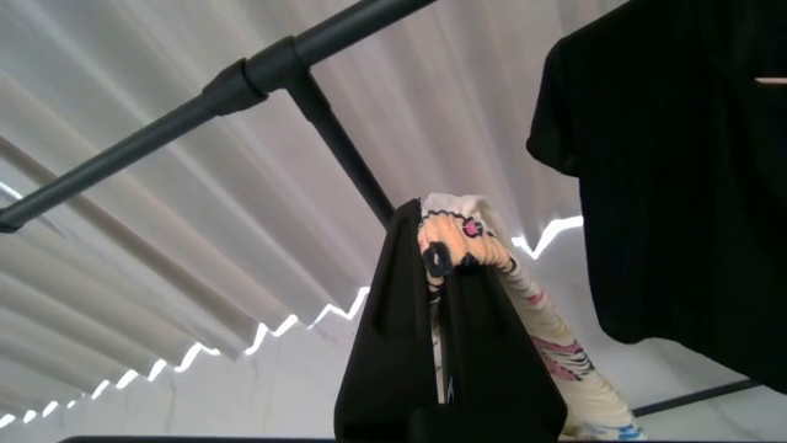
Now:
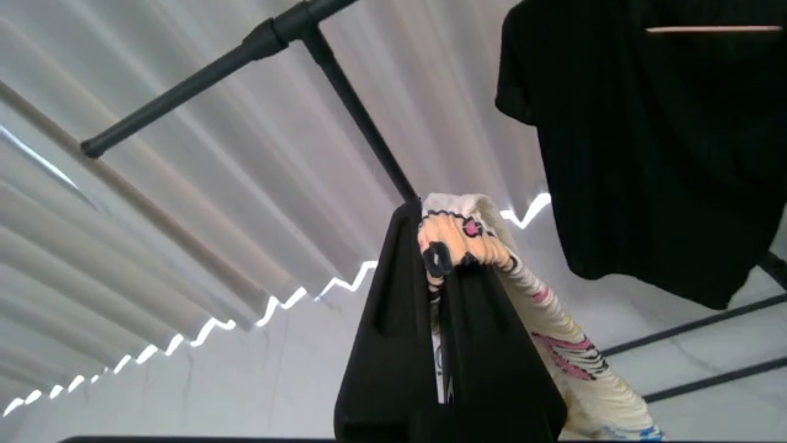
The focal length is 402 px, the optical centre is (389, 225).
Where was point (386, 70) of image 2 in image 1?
[391, 88]
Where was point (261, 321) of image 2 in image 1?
[249, 350]
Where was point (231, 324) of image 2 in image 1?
[217, 351]
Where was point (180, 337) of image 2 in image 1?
[162, 363]
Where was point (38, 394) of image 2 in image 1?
[11, 418]
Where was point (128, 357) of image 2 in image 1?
[107, 382]
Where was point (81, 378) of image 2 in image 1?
[56, 403]
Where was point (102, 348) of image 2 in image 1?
[79, 374]
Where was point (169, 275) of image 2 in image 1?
[148, 301]
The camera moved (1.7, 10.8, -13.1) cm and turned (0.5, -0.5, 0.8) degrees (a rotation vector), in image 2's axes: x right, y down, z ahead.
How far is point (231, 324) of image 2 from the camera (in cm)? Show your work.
Same point in image 1: (217, 351)
Lens distortion: small
Corrected for the turn = (217, 351) rotated by (-0.5, 0.5, -0.8) degrees = (222, 357)
Disparity in y = 357 - 324 = 33 px
Pixels from centre = 357 - 225 = 132 px
Depth = (focal length * move down - pixels from centre * move ahead) / disparity = (402 * 10.8 - 132 * (-13.1)) / 33 = (4341.6 - (-1729.2)) / 33 = 6070.8 / 33 = 184.0 cm
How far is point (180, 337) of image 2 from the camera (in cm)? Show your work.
Same point in image 1: (162, 363)
Lens distortion: small
Corrected for the turn = (162, 363) rotated by (-0.5, 0.5, -0.8) degrees = (168, 369)
Disparity in y = 369 - 337 = 32 px
Pixels from centre = 369 - 225 = 144 px
Depth = (focal length * move down - pixels from centre * move ahead) / disparity = (402 * 10.8 - 144 * (-13.1)) / 32 = (4341.6 - (-1886.4)) / 32 = 6228 / 32 = 194.6 cm
